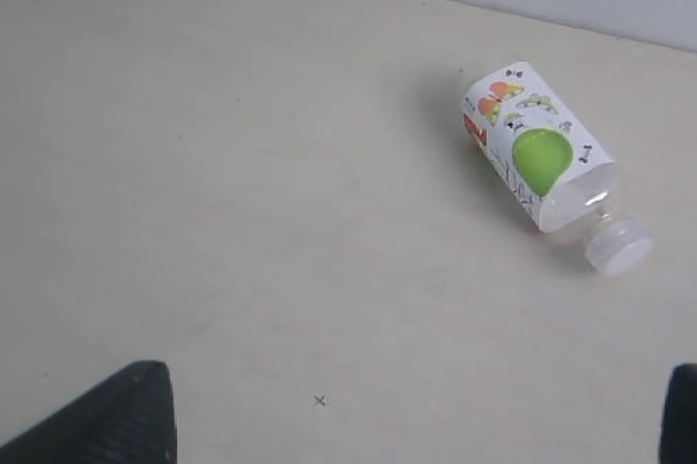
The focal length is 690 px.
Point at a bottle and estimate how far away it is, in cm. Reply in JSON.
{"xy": [556, 170], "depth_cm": 47.2}
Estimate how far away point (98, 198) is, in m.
0.600
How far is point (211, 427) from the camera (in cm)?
47.9
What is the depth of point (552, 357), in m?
0.469
